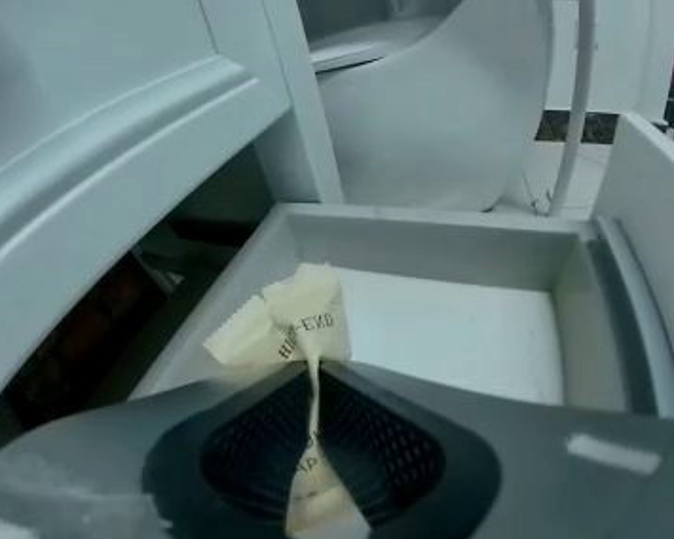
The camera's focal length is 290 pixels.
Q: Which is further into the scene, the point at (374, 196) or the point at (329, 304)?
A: the point at (374, 196)
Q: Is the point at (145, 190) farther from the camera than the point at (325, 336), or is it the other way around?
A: the point at (325, 336)
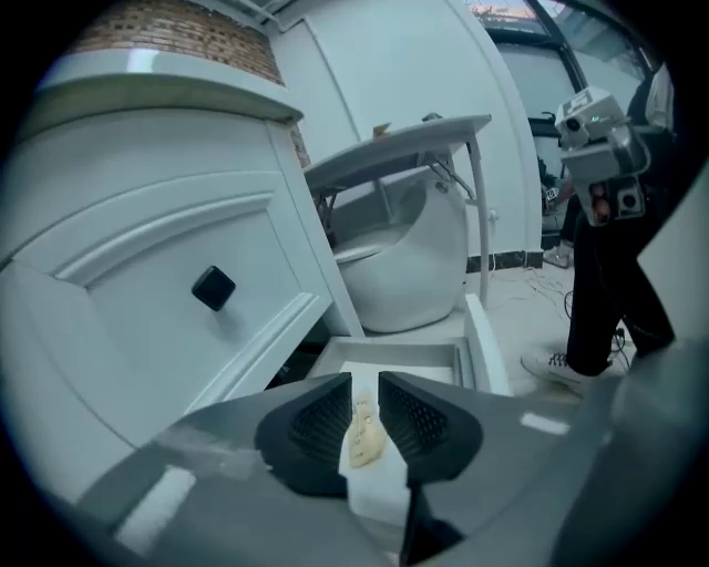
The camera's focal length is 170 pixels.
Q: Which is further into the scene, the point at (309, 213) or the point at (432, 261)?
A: the point at (432, 261)
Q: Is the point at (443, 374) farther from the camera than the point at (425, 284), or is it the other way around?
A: the point at (425, 284)
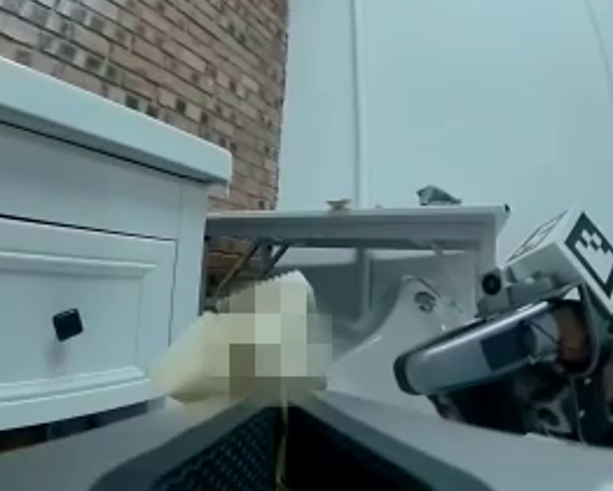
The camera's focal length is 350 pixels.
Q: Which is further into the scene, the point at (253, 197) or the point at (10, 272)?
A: the point at (253, 197)
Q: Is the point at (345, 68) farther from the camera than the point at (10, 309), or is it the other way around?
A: the point at (345, 68)
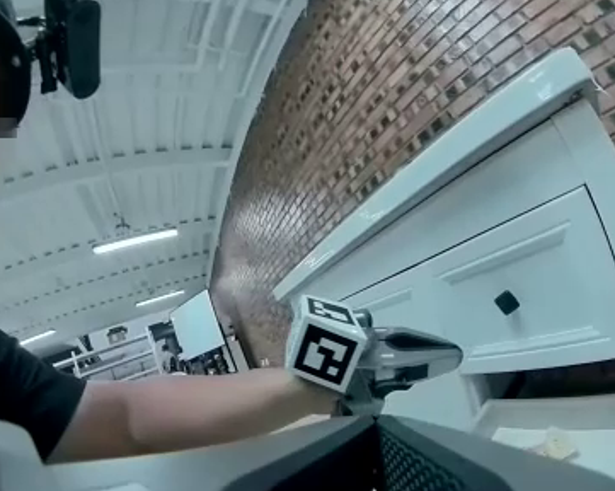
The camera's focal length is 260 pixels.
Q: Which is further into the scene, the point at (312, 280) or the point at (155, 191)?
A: the point at (155, 191)
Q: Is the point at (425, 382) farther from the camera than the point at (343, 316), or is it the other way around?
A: the point at (425, 382)
